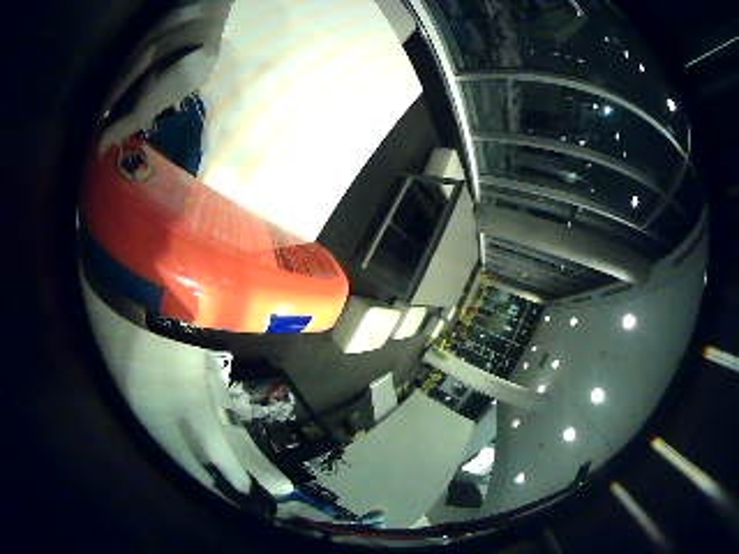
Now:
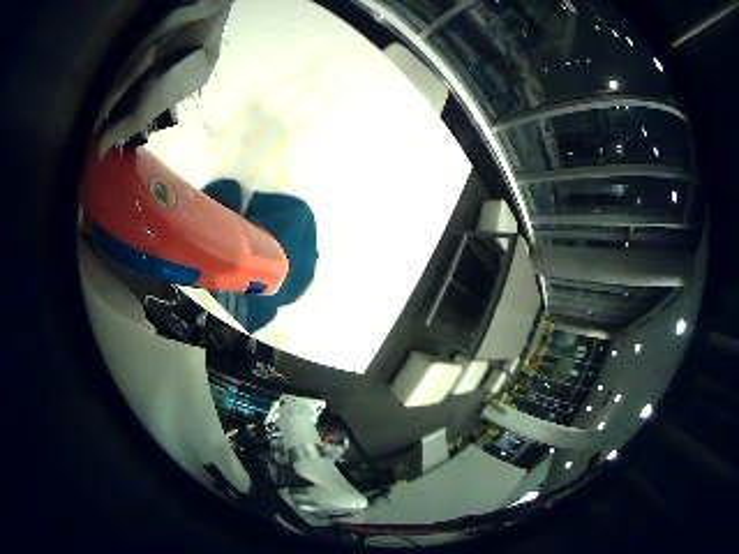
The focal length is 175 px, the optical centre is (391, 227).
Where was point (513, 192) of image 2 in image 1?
[466, 147]
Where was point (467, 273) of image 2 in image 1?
[407, 217]
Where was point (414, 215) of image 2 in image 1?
[336, 119]
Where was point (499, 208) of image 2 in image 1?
[449, 157]
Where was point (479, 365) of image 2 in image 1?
[417, 311]
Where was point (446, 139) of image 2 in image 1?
[395, 51]
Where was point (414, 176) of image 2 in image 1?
[343, 74]
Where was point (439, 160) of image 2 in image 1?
[381, 68]
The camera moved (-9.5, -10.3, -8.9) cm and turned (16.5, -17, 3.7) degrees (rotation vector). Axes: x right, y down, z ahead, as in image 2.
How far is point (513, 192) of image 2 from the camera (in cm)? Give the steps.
In image 1: (466, 147)
Lens distortion: too large to triangulate
Depth ≈ 218.5 cm
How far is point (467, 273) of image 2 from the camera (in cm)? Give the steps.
In image 1: (407, 217)
Lens distortion: small
Corrected for the turn = (407, 217) rotated by (-16.5, 17, -3.7) degrees = (465, 267)
Parallax in y = 267 - 273 = -6 px, too small to triangulate
Depth ≈ 183.7 cm
